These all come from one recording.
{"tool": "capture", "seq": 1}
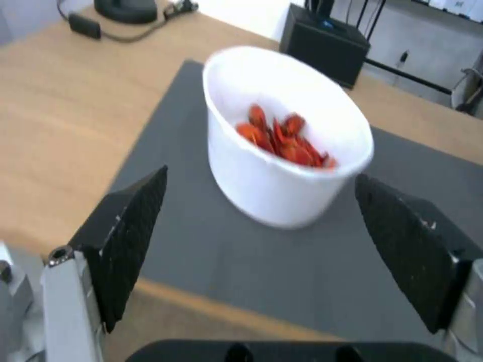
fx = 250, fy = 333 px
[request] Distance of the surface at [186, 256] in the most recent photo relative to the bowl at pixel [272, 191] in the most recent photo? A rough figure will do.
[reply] 11 cm
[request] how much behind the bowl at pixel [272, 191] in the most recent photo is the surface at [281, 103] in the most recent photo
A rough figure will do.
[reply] 15 cm
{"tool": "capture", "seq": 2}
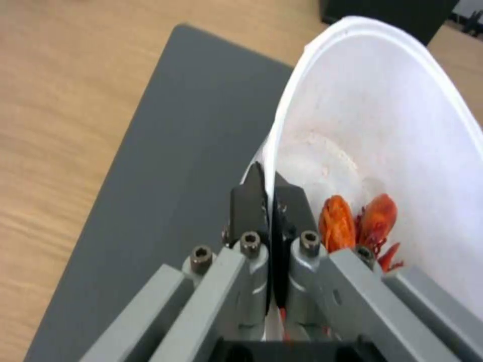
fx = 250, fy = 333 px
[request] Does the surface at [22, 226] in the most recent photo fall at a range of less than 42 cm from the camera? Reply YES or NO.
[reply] YES
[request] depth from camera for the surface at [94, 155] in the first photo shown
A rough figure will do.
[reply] 31 cm
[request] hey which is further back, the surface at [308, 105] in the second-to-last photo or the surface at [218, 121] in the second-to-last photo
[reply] the surface at [308, 105] in the second-to-last photo
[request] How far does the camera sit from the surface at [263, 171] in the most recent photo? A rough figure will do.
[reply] 14 cm
